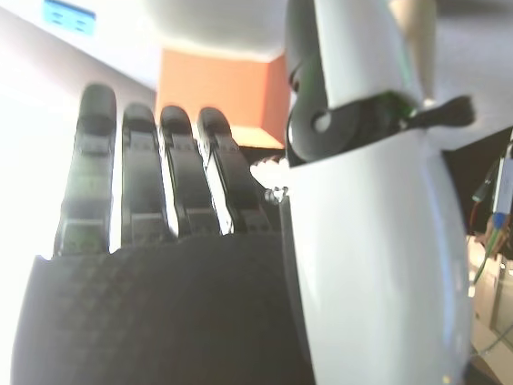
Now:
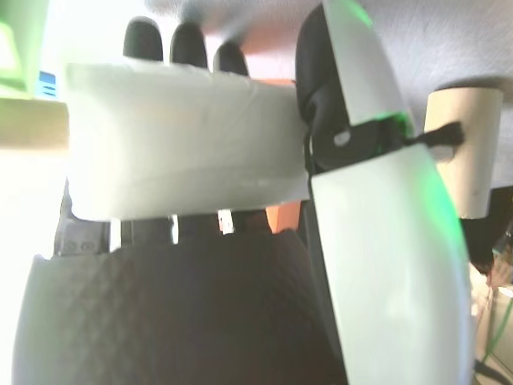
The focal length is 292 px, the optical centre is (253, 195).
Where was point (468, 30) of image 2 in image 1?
out of view
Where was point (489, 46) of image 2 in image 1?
out of view
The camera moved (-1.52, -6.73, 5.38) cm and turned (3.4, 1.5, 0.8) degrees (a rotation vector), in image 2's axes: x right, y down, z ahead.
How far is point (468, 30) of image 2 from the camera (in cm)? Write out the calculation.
Same point in image 1: out of view, so can't triangulate
Depth by eye ≈ 11.2 cm
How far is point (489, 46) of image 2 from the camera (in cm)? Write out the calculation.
Same point in image 1: out of view, so can't triangulate
Depth by eye ≈ 12.0 cm
